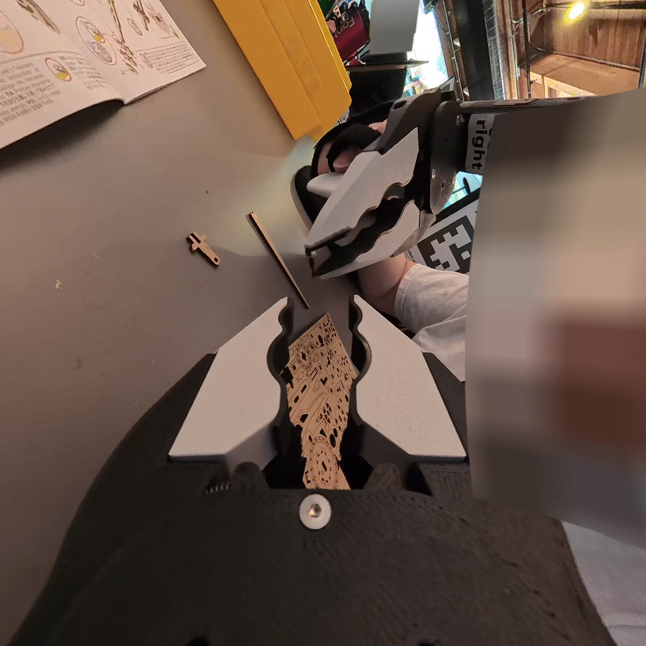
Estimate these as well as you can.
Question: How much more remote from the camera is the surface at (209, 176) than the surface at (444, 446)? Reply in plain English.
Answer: Estimated 0.151 meters.

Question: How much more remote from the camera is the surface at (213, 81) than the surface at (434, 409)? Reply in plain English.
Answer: Estimated 0.199 meters.

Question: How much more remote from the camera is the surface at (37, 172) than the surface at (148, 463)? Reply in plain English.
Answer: Estimated 0.052 meters.

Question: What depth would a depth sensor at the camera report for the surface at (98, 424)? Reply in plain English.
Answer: Approximately 0.104 meters.

